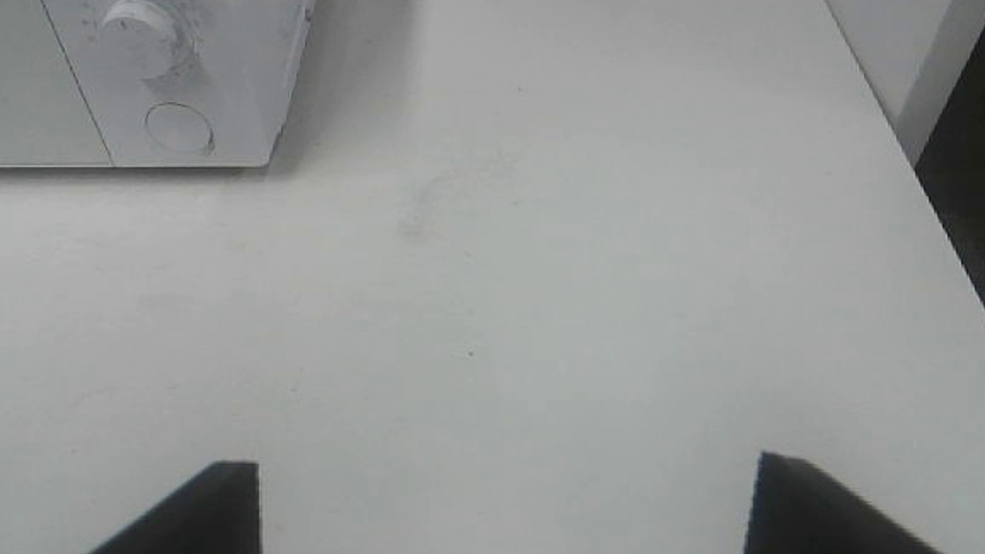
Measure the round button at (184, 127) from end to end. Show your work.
Actual span ~ 3.6 cm
Endpoints: (147, 127), (210, 127)
Span in pixels = 210 - 147 = 63 px
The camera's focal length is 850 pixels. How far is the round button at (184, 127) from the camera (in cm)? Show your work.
Depth = focal length * actual span / span in pixels = 850 * 3.6 / 63 = 48.6 cm
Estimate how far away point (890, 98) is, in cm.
58.6
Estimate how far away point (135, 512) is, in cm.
38.8
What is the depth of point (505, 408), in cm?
42.3
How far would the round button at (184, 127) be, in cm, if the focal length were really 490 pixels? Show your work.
Depth = focal length * actual span / span in pixels = 490 * 3.6 / 63 = 28.0 cm
